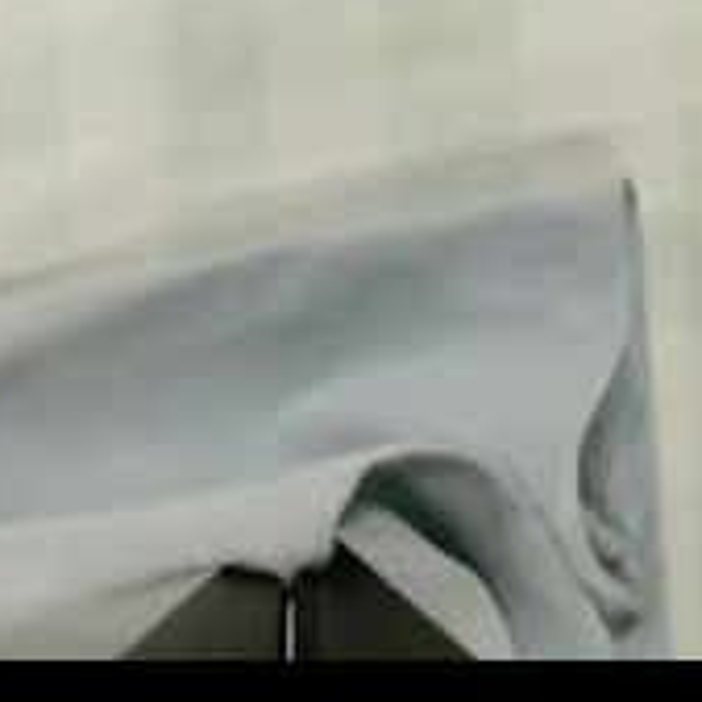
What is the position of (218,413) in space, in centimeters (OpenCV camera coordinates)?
(-4.2, 2.0, 29.8)

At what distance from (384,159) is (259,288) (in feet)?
0.175

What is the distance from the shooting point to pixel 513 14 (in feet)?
0.858

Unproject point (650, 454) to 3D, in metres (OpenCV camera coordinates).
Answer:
(0.075, 0.026, 0.247)

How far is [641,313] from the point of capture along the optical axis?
0.248 m

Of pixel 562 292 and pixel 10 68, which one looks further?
pixel 10 68

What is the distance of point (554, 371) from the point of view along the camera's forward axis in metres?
0.256

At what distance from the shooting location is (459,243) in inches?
10.46

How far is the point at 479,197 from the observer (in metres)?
0.265

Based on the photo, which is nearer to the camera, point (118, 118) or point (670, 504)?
point (670, 504)

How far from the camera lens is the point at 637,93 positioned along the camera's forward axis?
24.9 centimetres

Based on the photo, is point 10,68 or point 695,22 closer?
point 695,22

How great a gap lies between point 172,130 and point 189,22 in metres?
0.034

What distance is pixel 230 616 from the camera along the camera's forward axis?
14.3cm

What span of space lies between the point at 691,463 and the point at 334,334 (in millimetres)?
103

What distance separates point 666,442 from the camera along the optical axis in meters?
0.247

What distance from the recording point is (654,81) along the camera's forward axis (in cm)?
24.7

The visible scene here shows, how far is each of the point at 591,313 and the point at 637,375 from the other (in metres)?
0.020

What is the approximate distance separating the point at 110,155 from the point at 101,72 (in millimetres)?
28

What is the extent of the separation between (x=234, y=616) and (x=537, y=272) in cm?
14.8

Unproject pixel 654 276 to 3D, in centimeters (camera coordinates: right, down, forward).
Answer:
(7.7, -1.9, 24.8)
